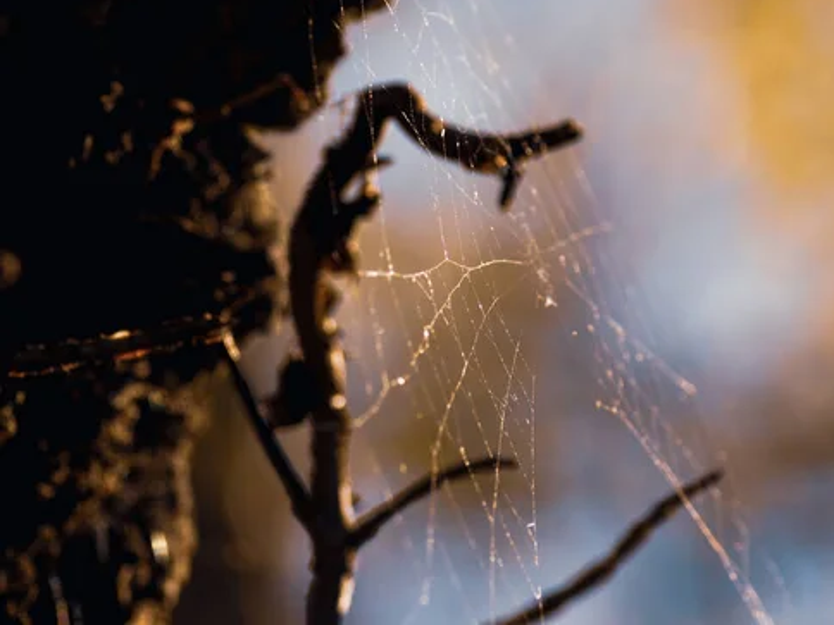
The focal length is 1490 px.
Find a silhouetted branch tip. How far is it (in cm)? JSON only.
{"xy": [423, 491], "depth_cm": 21.7}
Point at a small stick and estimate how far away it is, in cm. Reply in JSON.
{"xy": [269, 438], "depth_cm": 21.1}
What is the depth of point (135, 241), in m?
0.243
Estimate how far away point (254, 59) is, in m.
0.247
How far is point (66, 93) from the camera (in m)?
0.233
